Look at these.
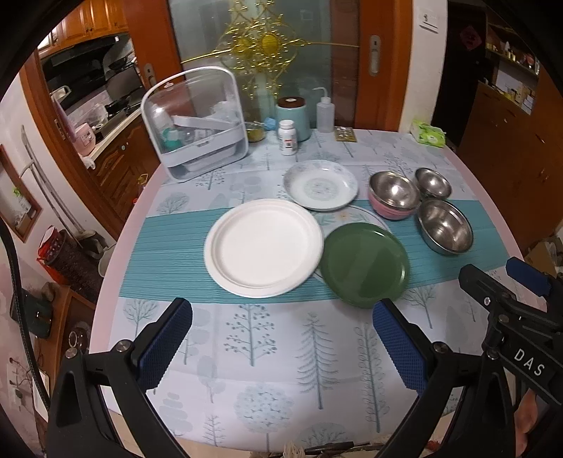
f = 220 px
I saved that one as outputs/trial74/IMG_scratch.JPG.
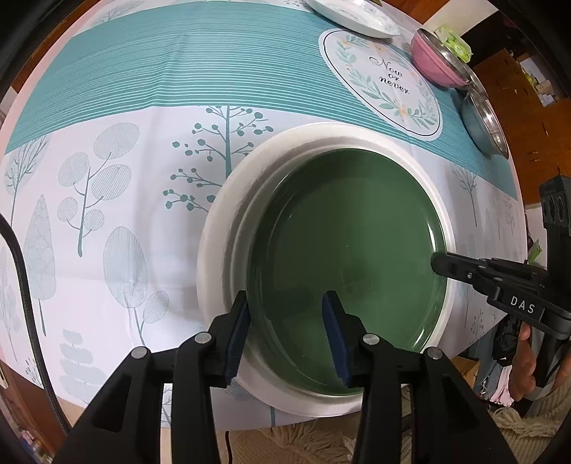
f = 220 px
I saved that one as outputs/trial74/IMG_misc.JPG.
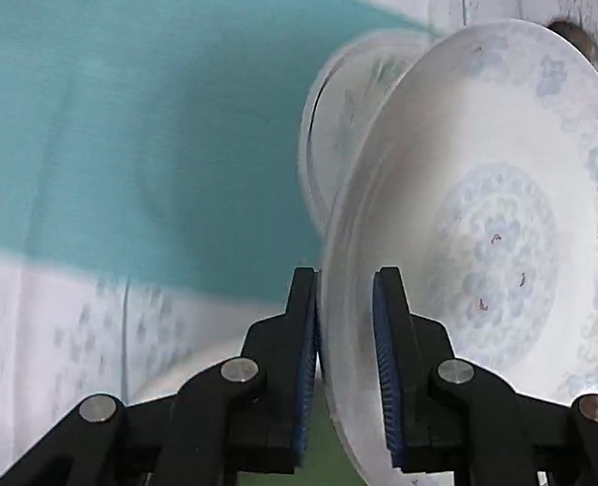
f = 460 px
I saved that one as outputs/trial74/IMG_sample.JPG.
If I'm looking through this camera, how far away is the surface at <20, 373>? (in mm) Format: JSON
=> {"result_mm": 215}
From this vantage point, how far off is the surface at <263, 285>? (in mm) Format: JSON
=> {"result_mm": 270}
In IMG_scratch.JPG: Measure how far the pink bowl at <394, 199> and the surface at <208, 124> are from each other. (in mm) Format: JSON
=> {"result_mm": 489}
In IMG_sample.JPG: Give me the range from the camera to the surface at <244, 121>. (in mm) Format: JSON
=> {"result_mm": 271}
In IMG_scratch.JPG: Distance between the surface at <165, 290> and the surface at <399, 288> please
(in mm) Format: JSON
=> {"result_mm": 437}
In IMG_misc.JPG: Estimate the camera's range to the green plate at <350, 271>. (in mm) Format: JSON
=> {"result_mm": 144}
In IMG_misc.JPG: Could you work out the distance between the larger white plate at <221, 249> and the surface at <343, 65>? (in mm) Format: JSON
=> {"result_mm": 230}
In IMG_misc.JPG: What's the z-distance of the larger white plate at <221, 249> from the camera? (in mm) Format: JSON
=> {"result_mm": 116}
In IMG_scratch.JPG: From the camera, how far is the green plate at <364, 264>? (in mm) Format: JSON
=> {"result_mm": 375}
